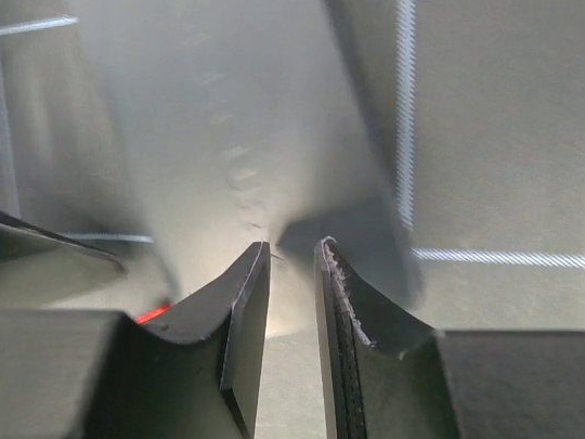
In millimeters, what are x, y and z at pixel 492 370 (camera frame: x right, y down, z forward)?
(15, 11, 32)

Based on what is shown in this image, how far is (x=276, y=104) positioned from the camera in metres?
0.149

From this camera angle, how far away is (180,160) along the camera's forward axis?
0.548 feet

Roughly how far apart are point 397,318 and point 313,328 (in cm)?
10.8

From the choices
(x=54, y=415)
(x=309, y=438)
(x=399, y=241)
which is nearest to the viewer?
(x=54, y=415)

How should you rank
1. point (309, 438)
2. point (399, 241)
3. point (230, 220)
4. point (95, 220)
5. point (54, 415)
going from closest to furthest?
point (54, 415), point (399, 241), point (230, 220), point (309, 438), point (95, 220)

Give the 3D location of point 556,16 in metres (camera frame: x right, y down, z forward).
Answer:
(0.087, -0.067, 0.135)

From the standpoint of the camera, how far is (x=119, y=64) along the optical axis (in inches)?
6.58

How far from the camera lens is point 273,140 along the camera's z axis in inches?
5.99

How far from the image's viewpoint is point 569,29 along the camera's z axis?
135mm

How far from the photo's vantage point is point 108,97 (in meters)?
0.172

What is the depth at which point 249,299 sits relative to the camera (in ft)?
0.312

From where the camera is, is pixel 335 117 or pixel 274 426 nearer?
pixel 335 117

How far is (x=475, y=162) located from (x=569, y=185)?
3.2cm

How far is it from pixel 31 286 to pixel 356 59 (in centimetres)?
17.5

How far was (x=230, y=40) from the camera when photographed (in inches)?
5.91

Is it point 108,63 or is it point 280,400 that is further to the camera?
point 280,400

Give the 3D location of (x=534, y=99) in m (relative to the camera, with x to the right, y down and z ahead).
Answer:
(0.083, -0.041, 0.142)

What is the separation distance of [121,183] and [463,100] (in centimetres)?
16.1

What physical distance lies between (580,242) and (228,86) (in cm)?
13.7

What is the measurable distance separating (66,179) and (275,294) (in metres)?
0.136

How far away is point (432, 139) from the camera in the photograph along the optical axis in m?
0.156

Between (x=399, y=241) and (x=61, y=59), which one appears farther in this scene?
(x=61, y=59)
